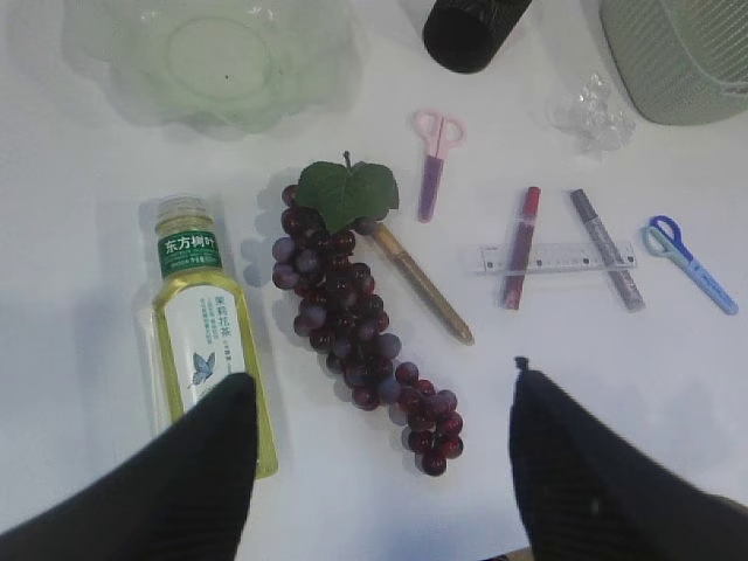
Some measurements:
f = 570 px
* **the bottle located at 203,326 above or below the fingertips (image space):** Above.
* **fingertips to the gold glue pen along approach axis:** 36.3 centimeters.
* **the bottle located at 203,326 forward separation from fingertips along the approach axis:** 22.9 centimeters.
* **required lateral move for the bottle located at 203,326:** Left.
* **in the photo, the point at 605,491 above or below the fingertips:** Below.
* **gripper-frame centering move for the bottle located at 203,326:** 11.4 centimeters left / 9.9 centimeters down.
